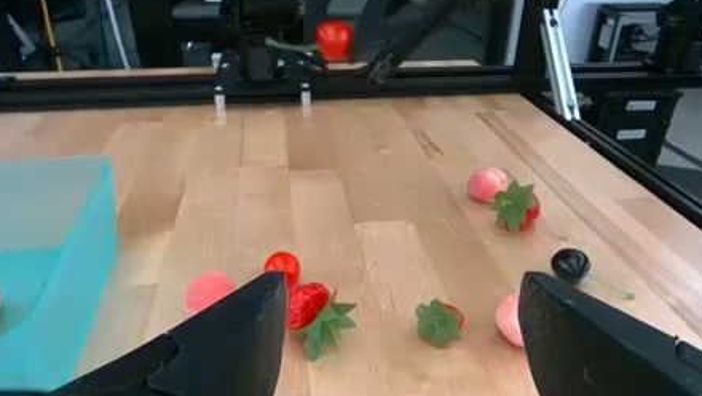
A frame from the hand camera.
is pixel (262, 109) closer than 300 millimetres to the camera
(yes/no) no
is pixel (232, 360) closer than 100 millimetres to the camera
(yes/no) yes
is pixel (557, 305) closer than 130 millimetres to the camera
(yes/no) yes
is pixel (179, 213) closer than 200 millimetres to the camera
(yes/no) no
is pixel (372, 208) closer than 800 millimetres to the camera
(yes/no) yes
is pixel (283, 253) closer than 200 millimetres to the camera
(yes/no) no
